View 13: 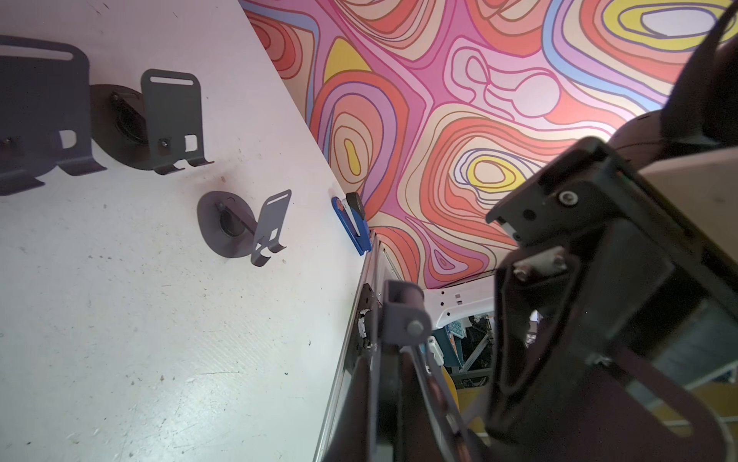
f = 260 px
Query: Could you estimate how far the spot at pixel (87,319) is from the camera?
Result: Looks like 19 centimetres.
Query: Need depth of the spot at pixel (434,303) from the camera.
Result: The camera is 45 centimetres from the spot at pixel (434,303).
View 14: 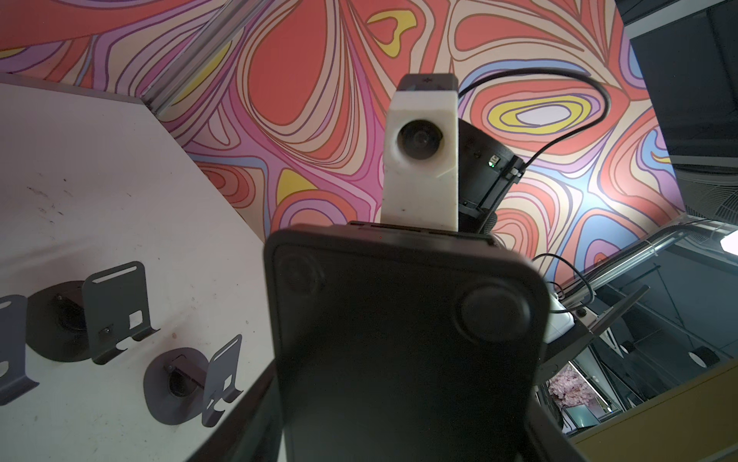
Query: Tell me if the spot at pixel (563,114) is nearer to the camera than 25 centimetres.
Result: No
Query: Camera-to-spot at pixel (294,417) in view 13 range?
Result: About 33 centimetres from the camera.
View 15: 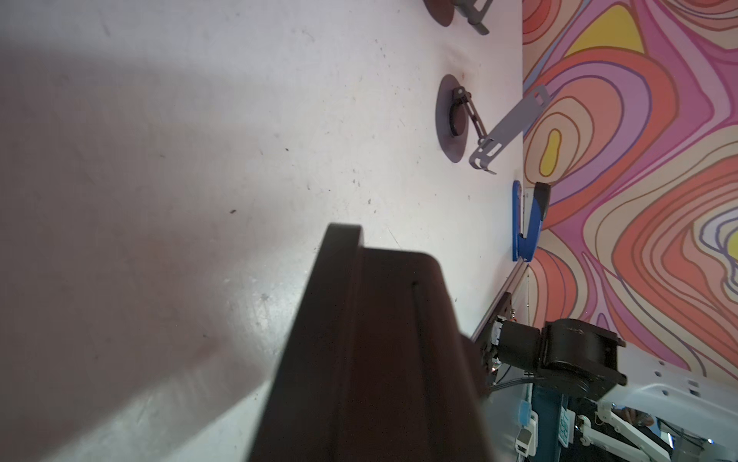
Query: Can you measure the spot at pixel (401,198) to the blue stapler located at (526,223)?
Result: Approximately 40 centimetres.
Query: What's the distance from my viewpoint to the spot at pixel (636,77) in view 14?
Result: Roughly 58 centimetres.
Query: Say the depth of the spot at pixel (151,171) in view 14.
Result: About 47 centimetres.
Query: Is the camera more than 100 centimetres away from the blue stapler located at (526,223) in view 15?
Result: No
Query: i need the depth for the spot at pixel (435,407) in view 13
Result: Looks like 7 centimetres.
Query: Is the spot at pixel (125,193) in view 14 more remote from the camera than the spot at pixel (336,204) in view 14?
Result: No
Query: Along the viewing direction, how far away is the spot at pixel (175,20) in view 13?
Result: The camera is 35 centimetres from the spot at pixel (175,20) in view 13.
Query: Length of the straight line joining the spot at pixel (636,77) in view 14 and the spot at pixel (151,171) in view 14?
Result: That's roughly 103 centimetres.
